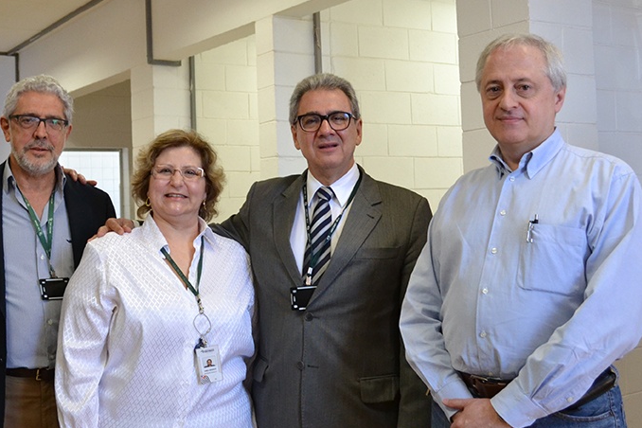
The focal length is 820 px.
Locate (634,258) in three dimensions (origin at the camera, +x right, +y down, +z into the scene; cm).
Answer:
(66, 9, 179)

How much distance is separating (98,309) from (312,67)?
3.22 meters

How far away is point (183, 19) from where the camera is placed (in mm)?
5769

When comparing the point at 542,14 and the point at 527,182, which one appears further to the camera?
the point at 542,14

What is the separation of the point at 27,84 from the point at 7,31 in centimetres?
600

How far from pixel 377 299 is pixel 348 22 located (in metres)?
3.37

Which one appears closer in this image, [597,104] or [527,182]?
[527,182]

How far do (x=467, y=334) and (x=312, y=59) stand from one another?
11.0ft

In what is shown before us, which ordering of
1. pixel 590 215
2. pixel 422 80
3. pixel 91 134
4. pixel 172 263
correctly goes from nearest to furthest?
pixel 590 215
pixel 172 263
pixel 422 80
pixel 91 134

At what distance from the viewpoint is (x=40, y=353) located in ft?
7.53

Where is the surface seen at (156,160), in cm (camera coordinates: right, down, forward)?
(-46, -15, 225)

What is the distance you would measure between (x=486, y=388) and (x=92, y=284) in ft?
3.30

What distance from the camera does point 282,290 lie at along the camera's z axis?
7.34 feet

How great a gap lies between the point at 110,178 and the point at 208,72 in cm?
338

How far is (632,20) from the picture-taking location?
4.33 meters

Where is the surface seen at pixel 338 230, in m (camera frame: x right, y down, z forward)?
(0.05, 0.05, 2.29)

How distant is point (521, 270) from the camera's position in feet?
6.11

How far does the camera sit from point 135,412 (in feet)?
6.81

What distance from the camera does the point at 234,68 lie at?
6.64 m

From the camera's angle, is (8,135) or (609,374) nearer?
(609,374)

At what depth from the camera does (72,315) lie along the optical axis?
209 centimetres

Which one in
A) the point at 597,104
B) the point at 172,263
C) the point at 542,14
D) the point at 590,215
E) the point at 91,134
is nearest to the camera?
the point at 590,215

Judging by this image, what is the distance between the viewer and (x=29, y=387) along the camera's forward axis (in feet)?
7.53
